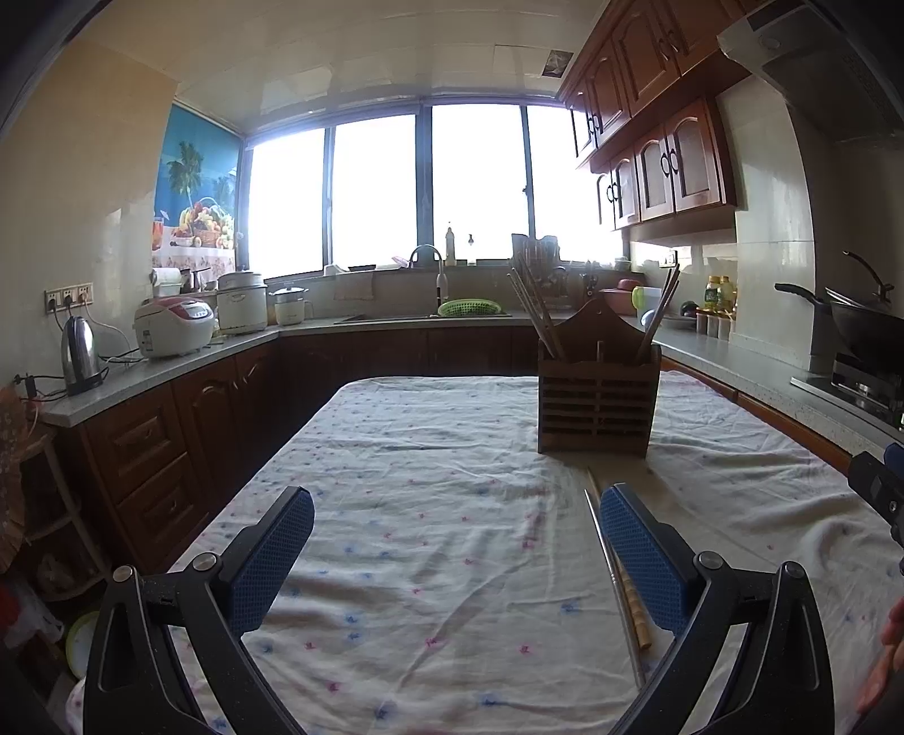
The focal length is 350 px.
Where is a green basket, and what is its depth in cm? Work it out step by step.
Pixel: (466, 307)
Edges: (439, 308), (501, 308)
Apparent span = 501 − 439 = 62 px
Real span ≈ 28.3 cm
Depth = focal length × real span / apparent span = 350 × 28.3 / 62 = 159.8 cm
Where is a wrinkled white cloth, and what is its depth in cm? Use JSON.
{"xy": [447, 595], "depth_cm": 20.9}
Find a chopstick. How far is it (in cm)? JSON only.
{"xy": [670, 286], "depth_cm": 35.4}
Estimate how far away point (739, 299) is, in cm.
80.4
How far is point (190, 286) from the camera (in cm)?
135.5
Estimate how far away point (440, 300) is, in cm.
177.9
